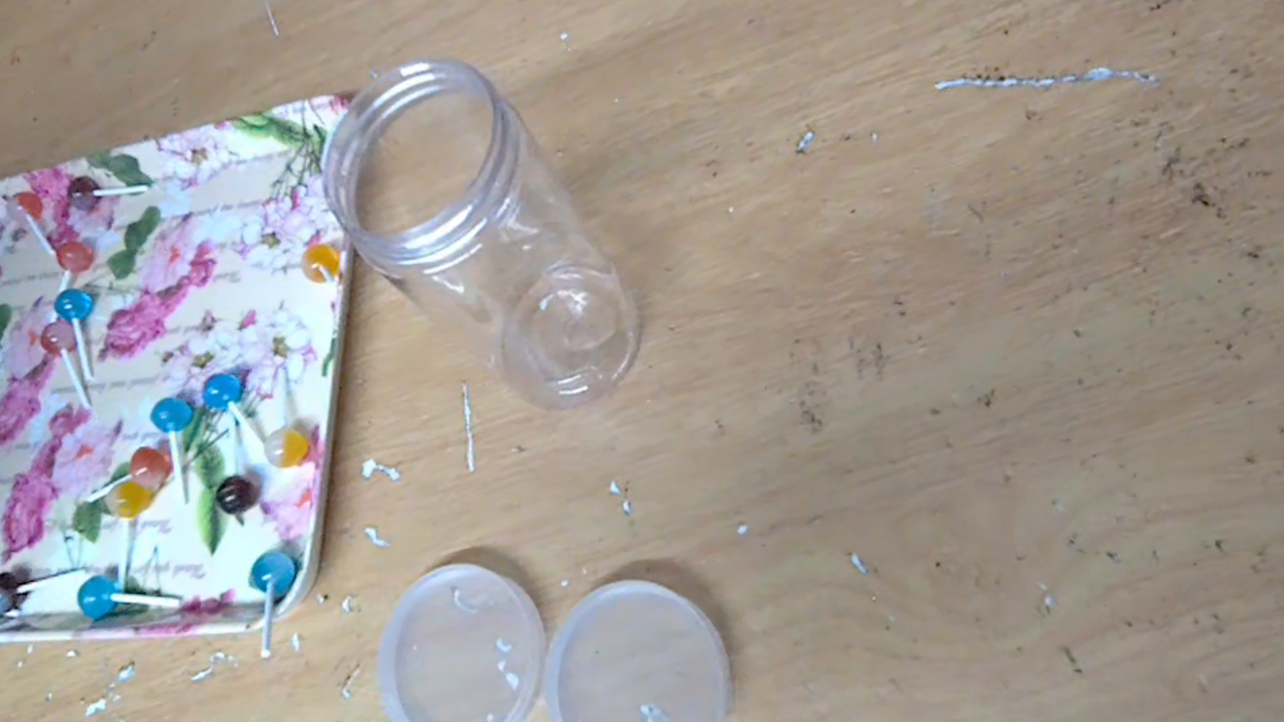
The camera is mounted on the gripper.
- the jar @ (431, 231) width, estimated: 5.1 centimetres
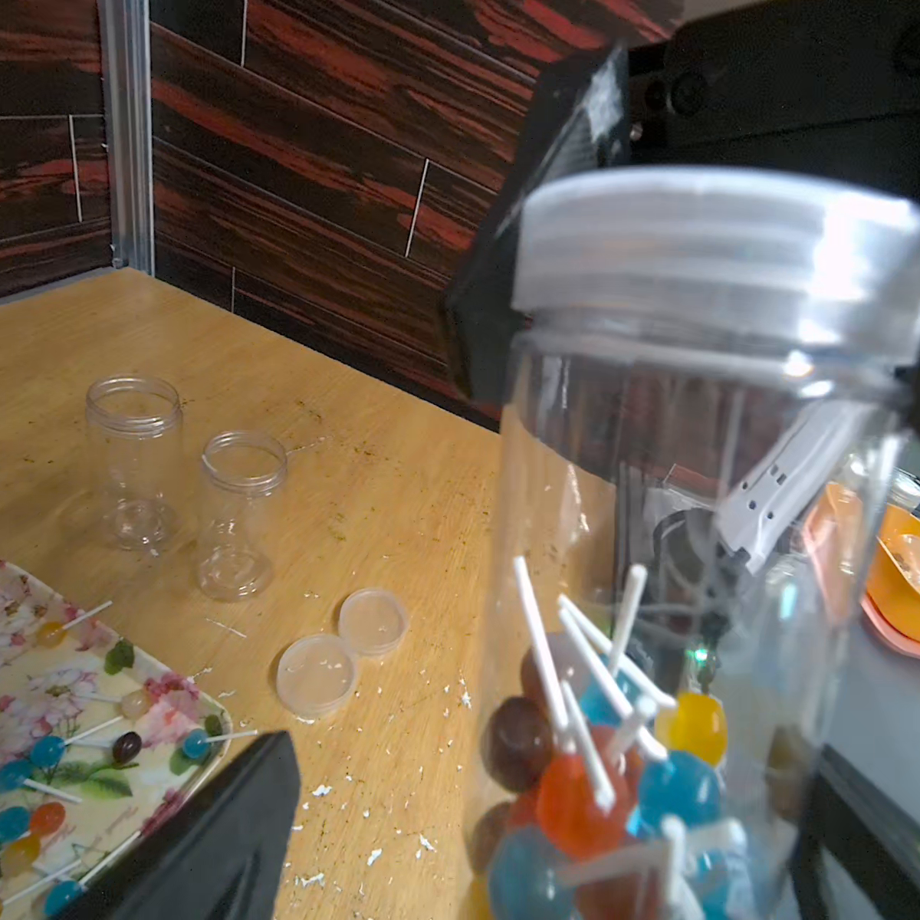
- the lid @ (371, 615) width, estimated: 5.5 centimetres
